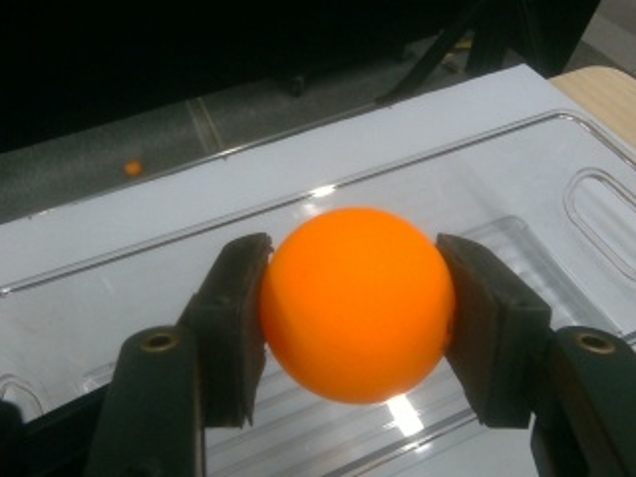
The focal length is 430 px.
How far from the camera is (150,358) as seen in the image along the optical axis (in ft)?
0.211

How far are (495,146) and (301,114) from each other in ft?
4.034

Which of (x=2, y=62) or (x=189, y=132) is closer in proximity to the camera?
(x=2, y=62)

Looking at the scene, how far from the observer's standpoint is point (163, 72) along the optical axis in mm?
1097

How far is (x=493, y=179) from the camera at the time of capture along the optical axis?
0.218 meters

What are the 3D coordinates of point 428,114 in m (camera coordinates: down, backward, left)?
(-0.090, -0.314, -0.080)

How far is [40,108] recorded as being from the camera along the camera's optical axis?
1.019 metres

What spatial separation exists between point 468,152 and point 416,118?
131 millimetres

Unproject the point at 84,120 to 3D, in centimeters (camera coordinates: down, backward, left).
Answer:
(-30.4, -109.8, 60.0)

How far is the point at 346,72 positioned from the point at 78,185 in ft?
3.033

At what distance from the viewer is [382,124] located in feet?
1.012

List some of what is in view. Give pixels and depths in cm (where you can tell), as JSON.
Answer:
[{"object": "small orange ball", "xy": [132, 169], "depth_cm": 123.7}, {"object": "clear plastic tray", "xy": [619, 213]}]

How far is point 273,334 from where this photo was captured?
8.3cm

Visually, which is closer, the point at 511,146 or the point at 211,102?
the point at 511,146

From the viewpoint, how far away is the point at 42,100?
1.005 metres

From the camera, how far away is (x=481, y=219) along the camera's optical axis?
0.245 meters

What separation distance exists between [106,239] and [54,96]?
0.966 m

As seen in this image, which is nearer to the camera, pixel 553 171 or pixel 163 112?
pixel 553 171
